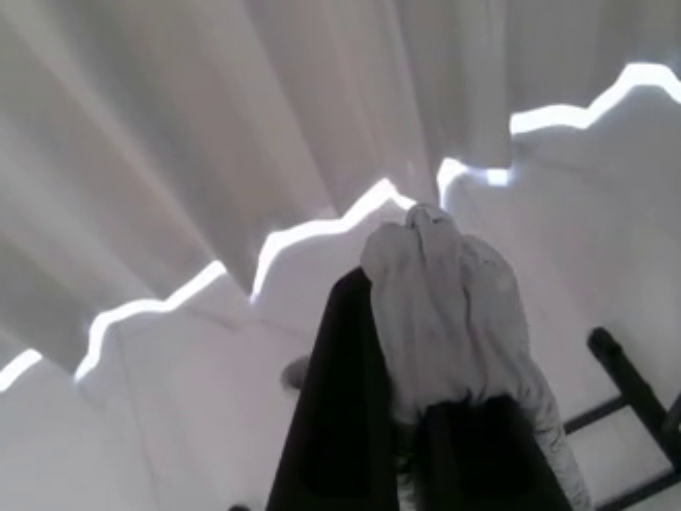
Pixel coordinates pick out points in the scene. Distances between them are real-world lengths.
Estimate the distance that separates point <174, 209> and point <576, 170>. About 0.81 metres apart.
How far apart, point to point, are point <7, 25> and point <50, 193>? I get 0.32 metres.
How much farther from the viewer is point <576, 170> than point <50, 193>? Approximately 0.27 metres.
